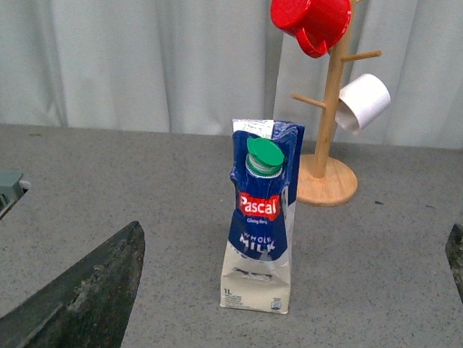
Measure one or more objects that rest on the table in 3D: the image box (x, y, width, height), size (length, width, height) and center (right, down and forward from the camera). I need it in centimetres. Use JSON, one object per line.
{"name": "blue and white carton", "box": [221, 120, 83, 194], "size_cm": [7.1, 7.0, 20.3], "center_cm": [2.6, 6.0, 35.0]}

